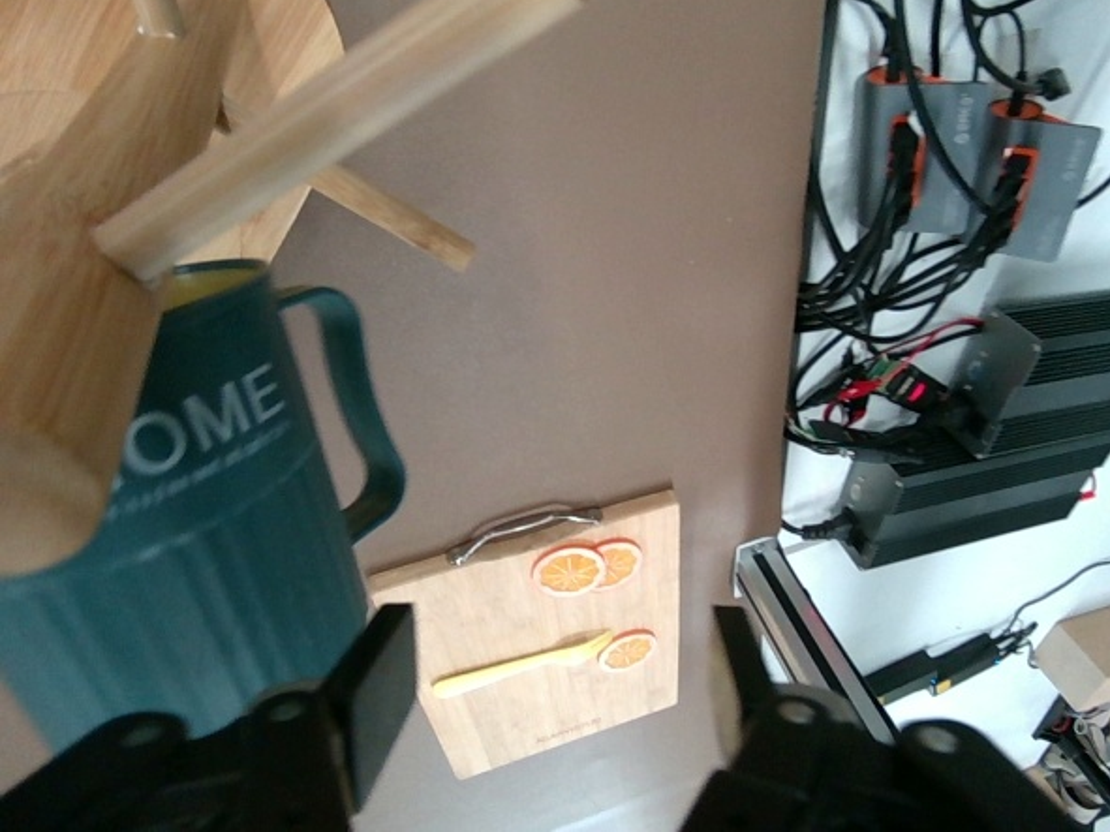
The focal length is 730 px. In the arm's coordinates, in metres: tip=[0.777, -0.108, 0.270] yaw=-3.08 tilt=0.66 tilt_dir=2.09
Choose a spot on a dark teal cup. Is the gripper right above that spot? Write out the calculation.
Dark teal cup: at (215, 592)
Spot straight below the gripper: (406, 197)
Offset right in the image ≈ -0.064 m
Offset up in the image ≈ 0.032 m (as if seen from straight overhead; perspective puts the point's pixel below the landing spot)
Image right, in the arm's axes = (cos(yaw), sin(yaw)) = (cos(-3.08), sin(-3.08)) = (-0.998, -0.062)
Image up, in the arm's axes = (-sin(yaw), cos(yaw)) = (0.062, -0.998)
Move = offset right × image right + offset up × image up = -0.064 × (-0.998, -0.062) + 0.032 × (0.062, -0.998) = (0.066, -0.028) m
Target = tip + move = (0.777, -0.108) + (0.066, -0.028) = (0.843, -0.136) m
Length of the move = √(0.066² + (-0.028)²) = 0.072 m
Lined up (within 0.02 m)? 0.072 ≥ 0.02, so no
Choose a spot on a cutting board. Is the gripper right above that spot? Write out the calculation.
Cutting board: at (485, 615)
Spot straight below the gripper: (406, 197)
Offset right in the image ≈ -0.005 m (as if seen from straight overhead; perspective puts the point's pixel right of the landing spot)
Offset up in the image ≈ -0.342 m
Image right, in the arm's axes = (cos(yaw), sin(yaw)) = (cos(-3.08), sin(-3.08)) = (-0.998, -0.062)
Image up, in the arm's axes = (-sin(yaw), cos(yaw)) = (0.062, -0.998)
Move = offset right × image right + offset up × image up = -0.005 × (-0.998, -0.062) + (-0.342) × (0.062, -0.998) = (-0.016, 0.342) m
Target = tip + move = (0.777, -0.108) + (-0.016, 0.342) = (0.761, 0.234) m
Length of the move = √((-0.016)² + 0.342²) = 0.342 m
Lined up (within 0.02 m)? 0.342 ≥ 0.02, so no
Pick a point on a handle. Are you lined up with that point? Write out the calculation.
Handle: at (378, 502)
Spot straight below the gripper: (406, 197)
Offset right in the image ≈ -0.038 m
Offset up in the image ≈ -0.031 m
Image right, in the arm's axes = (cos(yaw), sin(yaw)) = (cos(-3.08), sin(-3.08)) = (-0.998, -0.062)
Image up, in the arm's axes = (-sin(yaw), cos(yaw)) = (0.062, -0.998)
Move = offset right × image right + offset up × image up = -0.038 × (-0.998, -0.062) + (-0.031) × (0.062, -0.998) = (0.036, 0.033) m
Target = tip + move = (0.777, -0.108) + (0.036, 0.033) = (0.813, -0.075) m
Length of the move = √(0.036² + 0.033²) = 0.049 m
Lined up (within 0.02 m)? 0.049 ≥ 0.02, so no
